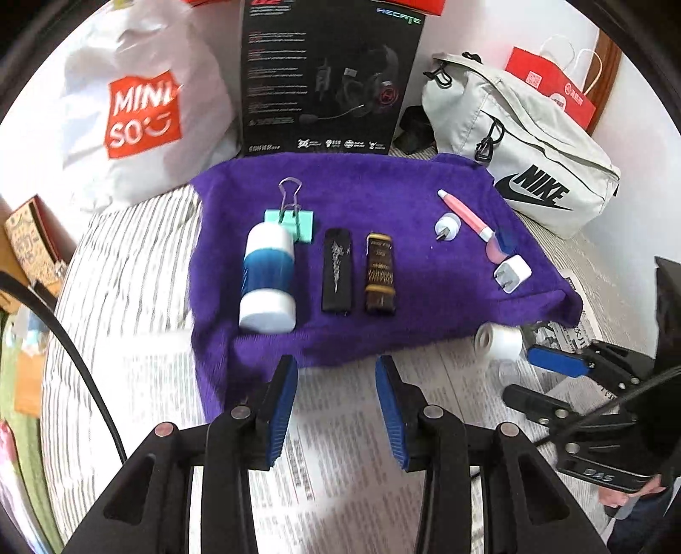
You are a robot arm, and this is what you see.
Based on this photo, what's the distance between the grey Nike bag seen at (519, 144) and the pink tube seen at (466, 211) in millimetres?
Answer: Approx. 142 mm
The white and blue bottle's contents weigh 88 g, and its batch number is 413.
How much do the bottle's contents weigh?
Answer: The bottle's contents weigh 88 g.
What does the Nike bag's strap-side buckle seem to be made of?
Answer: Black plastic
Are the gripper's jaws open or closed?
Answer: The gripper's jaws are open.
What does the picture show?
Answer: A gripper's blue-tipped jaws face a purple cloth holding small items such as a bottle, a binder clip, a pink tube and white plugs, with bags and a headset box behind.
